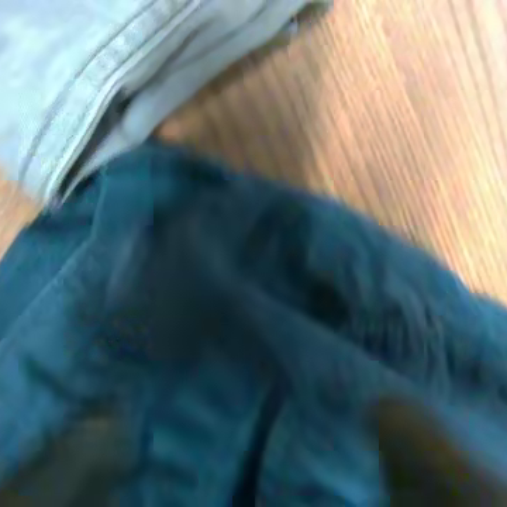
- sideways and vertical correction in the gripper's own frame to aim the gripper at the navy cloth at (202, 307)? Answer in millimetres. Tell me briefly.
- It's 17 mm left and 24 mm down.
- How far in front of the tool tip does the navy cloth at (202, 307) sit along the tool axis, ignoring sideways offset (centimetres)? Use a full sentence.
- The forward distance from the fingertips along the gripper's axis to the navy cloth at (202, 307) is 7.8 cm.
